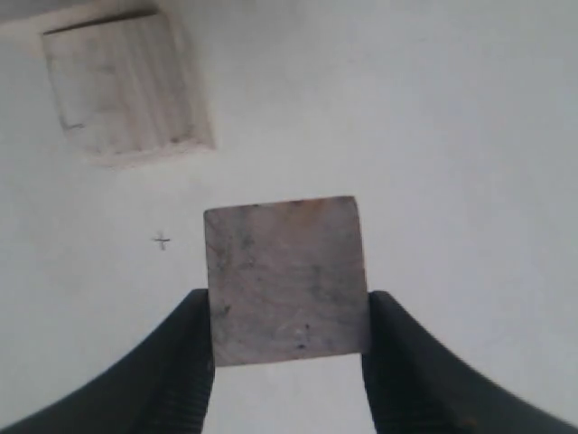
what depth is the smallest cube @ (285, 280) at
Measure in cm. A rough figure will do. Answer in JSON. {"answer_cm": 10}
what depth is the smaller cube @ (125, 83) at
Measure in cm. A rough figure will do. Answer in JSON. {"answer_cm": 16}
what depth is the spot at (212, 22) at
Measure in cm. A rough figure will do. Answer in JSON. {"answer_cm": 22}
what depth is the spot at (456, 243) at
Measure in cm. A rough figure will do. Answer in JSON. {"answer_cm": 22}
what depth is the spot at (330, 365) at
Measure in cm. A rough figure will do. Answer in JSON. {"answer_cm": 8}
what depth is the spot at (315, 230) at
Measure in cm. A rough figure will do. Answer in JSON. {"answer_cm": 10}
